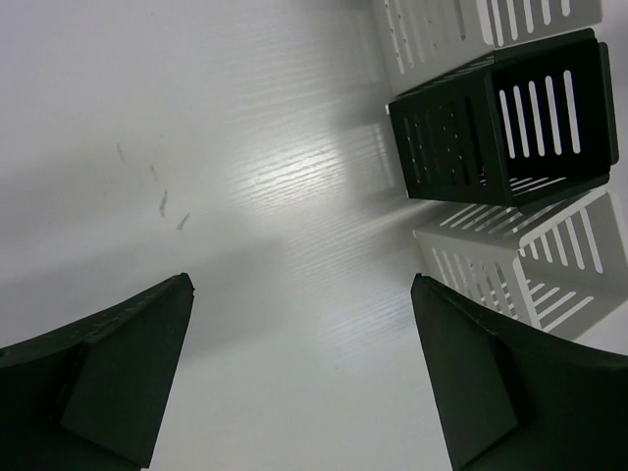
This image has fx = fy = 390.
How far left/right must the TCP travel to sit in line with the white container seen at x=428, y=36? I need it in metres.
That's 0.075 m right.
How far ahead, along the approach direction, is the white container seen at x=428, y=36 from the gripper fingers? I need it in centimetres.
Around 15.7 cm forward.
